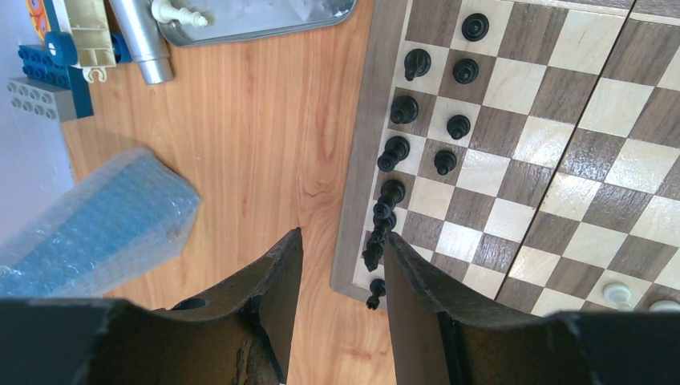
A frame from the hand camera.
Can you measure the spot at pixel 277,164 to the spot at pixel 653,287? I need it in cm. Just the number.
31.2

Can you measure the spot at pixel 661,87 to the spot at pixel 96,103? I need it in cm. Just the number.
49.5

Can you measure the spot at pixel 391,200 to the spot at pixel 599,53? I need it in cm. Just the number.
15.4

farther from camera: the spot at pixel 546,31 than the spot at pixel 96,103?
no

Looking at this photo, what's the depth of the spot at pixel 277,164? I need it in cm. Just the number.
33.6

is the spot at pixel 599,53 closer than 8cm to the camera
no

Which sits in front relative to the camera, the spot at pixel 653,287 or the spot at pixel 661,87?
spot at pixel 661,87

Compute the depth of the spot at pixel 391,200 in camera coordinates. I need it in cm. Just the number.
26.1

